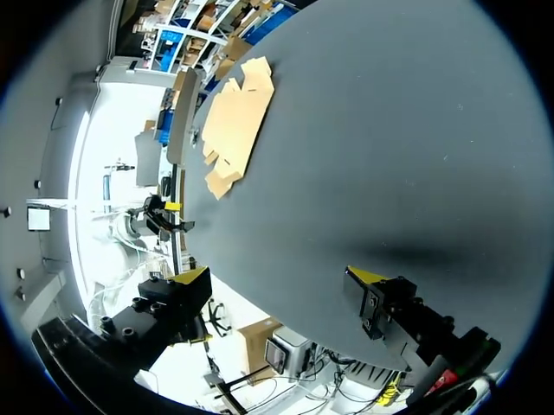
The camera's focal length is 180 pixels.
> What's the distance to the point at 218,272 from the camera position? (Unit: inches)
18.7 inches
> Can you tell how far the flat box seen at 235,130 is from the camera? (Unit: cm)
41.3 centimetres
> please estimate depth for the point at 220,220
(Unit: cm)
46.1 centimetres
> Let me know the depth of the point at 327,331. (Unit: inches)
8.2 inches
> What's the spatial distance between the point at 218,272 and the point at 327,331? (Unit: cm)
35.9 centimetres
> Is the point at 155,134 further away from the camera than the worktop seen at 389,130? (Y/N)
Y
